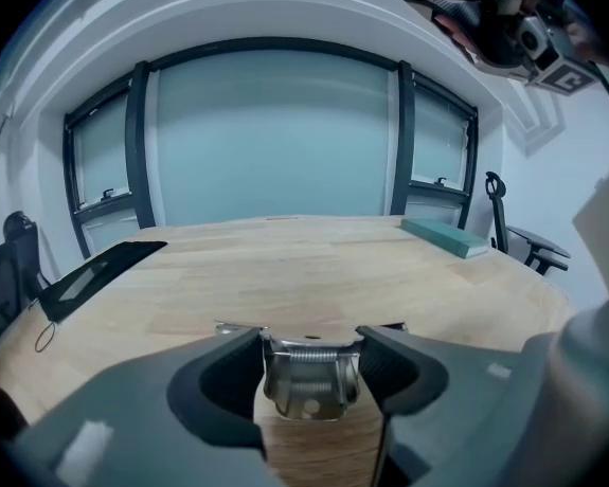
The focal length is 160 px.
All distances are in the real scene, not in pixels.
### how far apart the point at [211, 149] and the point at [366, 131]
0.938 m

### I'd like the distance from the camera to the wooden table seen at [274, 268].
0.260 m

